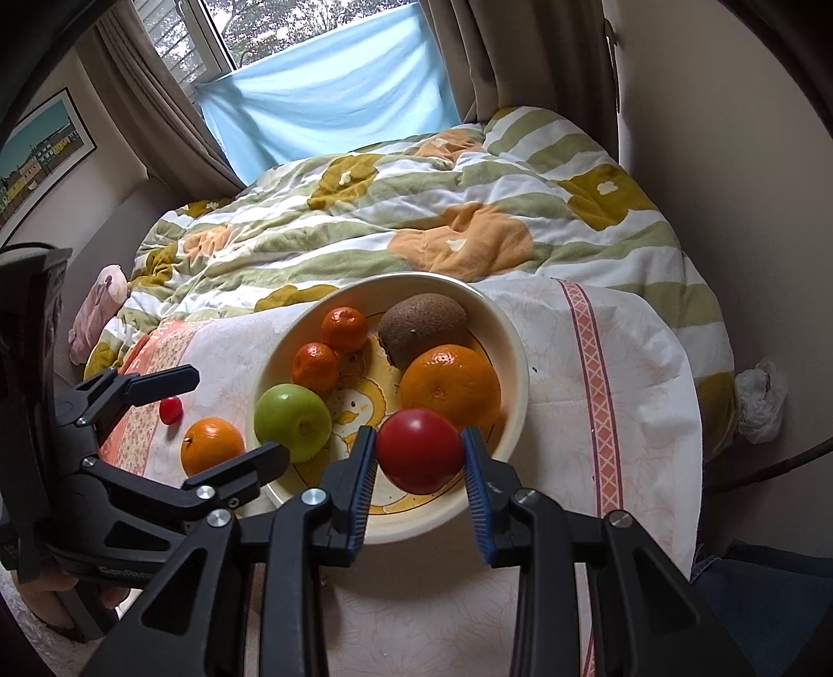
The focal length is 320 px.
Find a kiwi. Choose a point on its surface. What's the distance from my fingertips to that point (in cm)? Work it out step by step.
Where the fingertips would meet: pixel (420, 443), depth ≈ 12.9 cm
Kiwi: pixel (421, 323), depth ≈ 20.1 cm
Forward = object depth − fingertip depth = 20.1 − 12.9 = 7.2 cm
Right of the fingertips ≈ 0.2 cm
Down from the fingertips ≈ -5.7 cm
Distance = √(forward² + right² + down²) = √(7.2² + 0.2² + (-5.7)²) = 9.2 cm
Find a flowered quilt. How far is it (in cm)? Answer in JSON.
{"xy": [416, 208], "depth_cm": 65.5}
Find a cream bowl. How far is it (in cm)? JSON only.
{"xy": [513, 333], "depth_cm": 19.4}
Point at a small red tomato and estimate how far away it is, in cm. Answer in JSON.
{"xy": [171, 409], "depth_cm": 27.2}
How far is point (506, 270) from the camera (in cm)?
52.5
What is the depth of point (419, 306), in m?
0.209
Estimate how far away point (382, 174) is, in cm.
71.5
